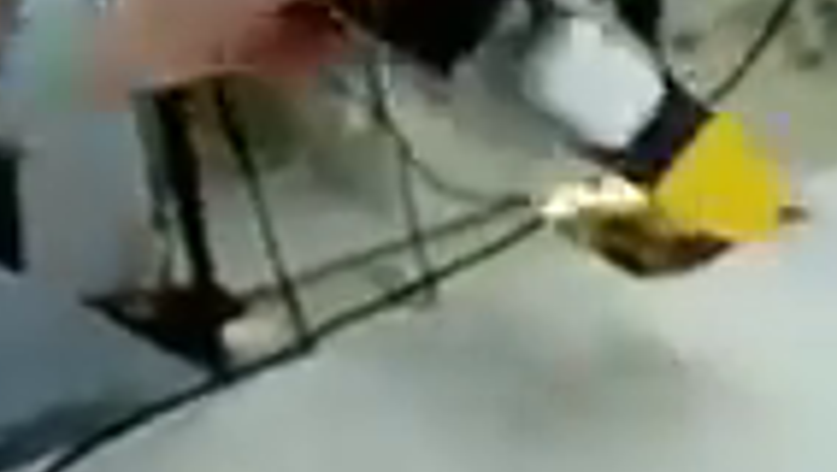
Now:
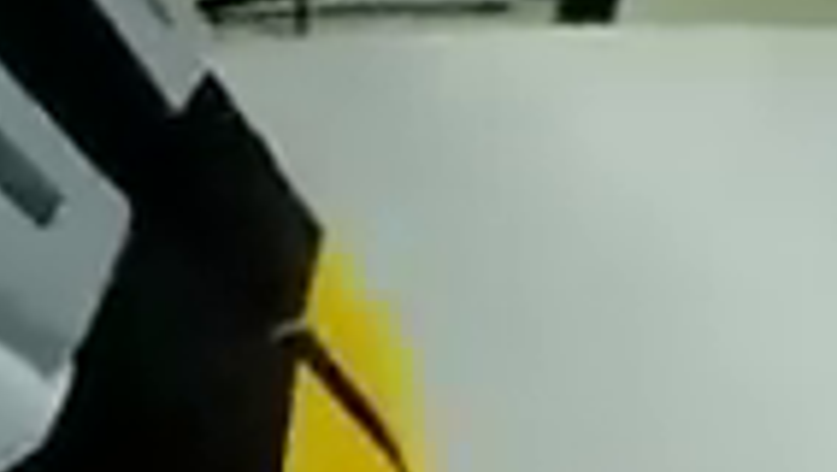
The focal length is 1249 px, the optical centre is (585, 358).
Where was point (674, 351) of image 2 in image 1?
[736, 403]
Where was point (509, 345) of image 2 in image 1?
[650, 423]
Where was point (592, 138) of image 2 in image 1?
[663, 303]
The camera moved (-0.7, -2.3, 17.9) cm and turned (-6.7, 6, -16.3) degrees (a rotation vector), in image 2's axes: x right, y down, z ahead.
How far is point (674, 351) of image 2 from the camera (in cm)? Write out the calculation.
Match in image 1: (736, 403)
Lens distortion: small
Without the rotation = (736, 403) rotated by (6.7, -6, 16.3) degrees = (608, 281)
Shift in y = 281 - 351 = -70 px
Pixels from centre = 281 - 358 = -77 px
Depth = (focal length × move down - pixels from centre × move ahead) / shift = (1249 × (-2.3) - (-77) × 17.9) / (-70) = (-2872.7 - (-1378.3)) / (-70) = -1494.4 / (-70) = 21.3 cm
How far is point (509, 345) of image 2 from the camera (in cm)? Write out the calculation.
Match in image 1: (650, 423)
Lens distortion: small
Without the rotation = (650, 423) rotated by (6.7, -6, 16.3) degrees = (521, 276)
Shift in y = 276 - 345 = -69 px
Pixels from centre = 276 - 358 = -82 px
Depth = (focal length × move down - pixels from centre × move ahead) / shift = (1249 × (-2.3) - (-82) × 17.9) / (-69) = (-2872.7 - (-1467.8)) / (-69) = -1404.9 / (-69) = 20.4 cm
